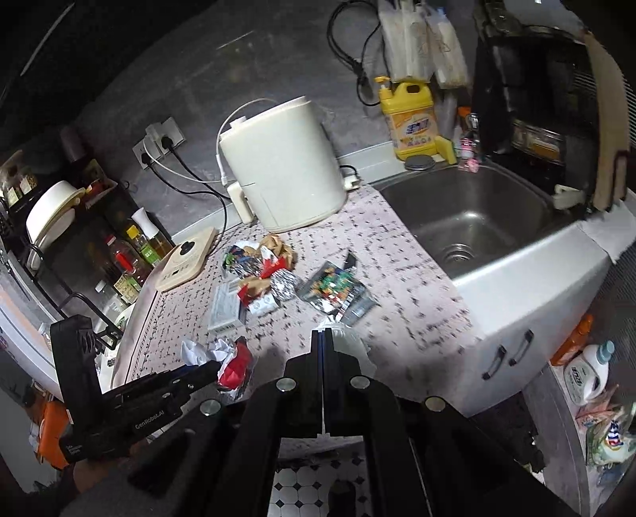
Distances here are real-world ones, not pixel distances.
What's the straight distance from the point at (397, 402) over to the point at (266, 139)? Roughly is fine.
It's about 43 cm.
What's the straight distance from the point at (163, 228) over to the point at (322, 159)? Roughly is fine.
It's about 61 cm.
What's the straight distance from the point at (404, 457) over to the point at (254, 69)? Roughly is fine.
It's about 72 cm.
Guess how far the point at (155, 140) is from the lens. Roughly is fine.
The depth is 52 cm.
